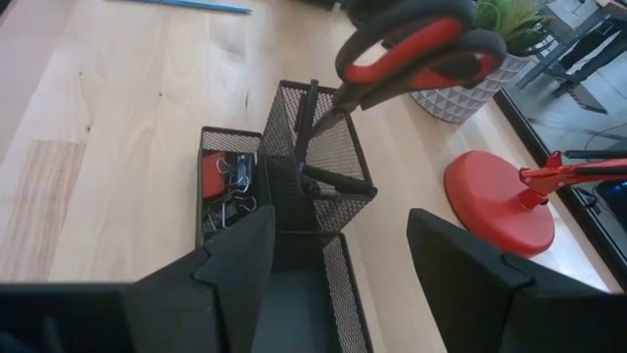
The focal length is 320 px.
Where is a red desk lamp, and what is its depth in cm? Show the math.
Location: (497, 192)
Endpoints: (535, 170), (535, 254)
Span in pixels = 254 - 170 = 84 px
Actual span ≈ 9.6 cm
Depth = focal length × actual span / span in pixels = 320 × 9.6 / 84 = 36.6 cm
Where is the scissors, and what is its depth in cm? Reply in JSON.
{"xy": [447, 68], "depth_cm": 15.4}
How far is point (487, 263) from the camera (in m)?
0.068
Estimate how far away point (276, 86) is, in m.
0.395
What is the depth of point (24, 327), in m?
0.035
